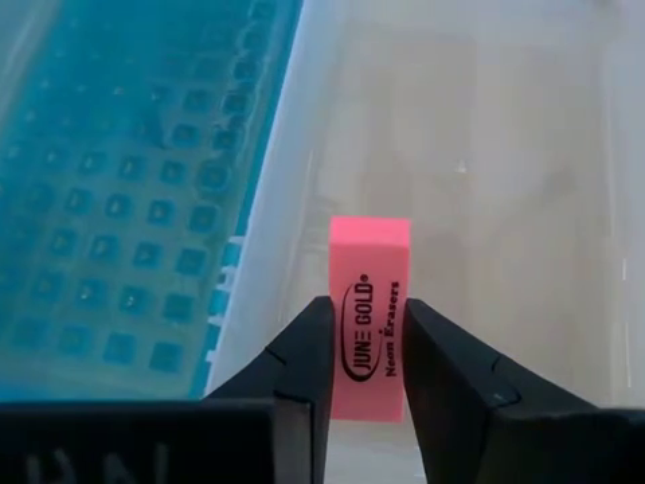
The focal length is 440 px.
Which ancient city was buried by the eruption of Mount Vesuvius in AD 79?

Pompeii was buried by the eruption of Mount Vesuvius in AD 79.

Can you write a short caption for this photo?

A gripper holds a pink eraser above a clear plastic bin.

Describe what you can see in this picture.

My black gripper fingers are holding a pink block labelled 'June Gold Neon Erasers' over an empty-looking translucent container, with a blue container with a grid of square holes or bumps to the left.

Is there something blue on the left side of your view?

Yes, there is a blue plastic container with a pattern of small squares on the left.

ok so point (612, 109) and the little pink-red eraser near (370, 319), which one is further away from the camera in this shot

point (612, 109)

